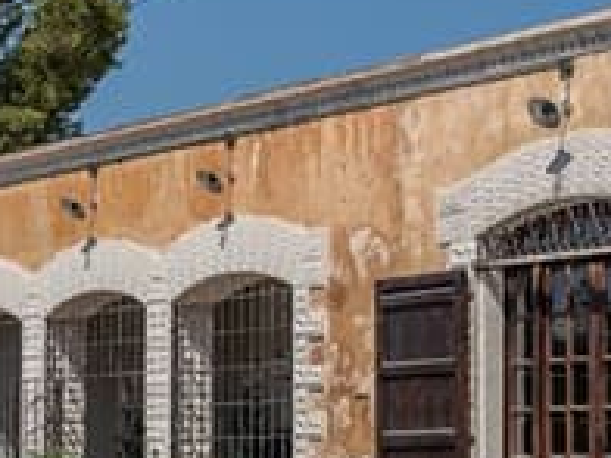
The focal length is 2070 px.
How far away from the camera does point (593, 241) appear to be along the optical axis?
16473 millimetres

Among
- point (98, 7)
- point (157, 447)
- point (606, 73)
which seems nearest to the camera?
point (606, 73)

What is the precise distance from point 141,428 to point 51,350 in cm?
138

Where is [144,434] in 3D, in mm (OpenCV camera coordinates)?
(-1701, 2191, 22169)

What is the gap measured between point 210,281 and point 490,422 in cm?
452

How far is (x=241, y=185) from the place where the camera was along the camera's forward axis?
67.1ft

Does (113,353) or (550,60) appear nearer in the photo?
(550,60)

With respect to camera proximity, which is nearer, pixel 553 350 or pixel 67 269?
pixel 553 350

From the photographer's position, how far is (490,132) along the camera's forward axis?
17387mm

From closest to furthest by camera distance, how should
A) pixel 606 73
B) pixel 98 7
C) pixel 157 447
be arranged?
pixel 606 73
pixel 157 447
pixel 98 7

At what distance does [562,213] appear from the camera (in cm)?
1685

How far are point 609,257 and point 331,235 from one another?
12.0ft

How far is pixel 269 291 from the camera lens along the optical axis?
21238 mm

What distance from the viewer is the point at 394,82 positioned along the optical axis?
18.6 meters

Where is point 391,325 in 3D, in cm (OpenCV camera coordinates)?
(75, 85, 1823)

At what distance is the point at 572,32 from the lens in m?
16.5

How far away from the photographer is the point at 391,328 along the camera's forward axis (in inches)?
718

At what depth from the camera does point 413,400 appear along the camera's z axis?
1790cm

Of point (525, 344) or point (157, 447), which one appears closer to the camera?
point (525, 344)

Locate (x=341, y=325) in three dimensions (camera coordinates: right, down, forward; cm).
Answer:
(33, 89, 1901)

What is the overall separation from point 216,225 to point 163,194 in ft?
3.68

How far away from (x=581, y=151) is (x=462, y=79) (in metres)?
1.76

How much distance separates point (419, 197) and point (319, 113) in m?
1.76
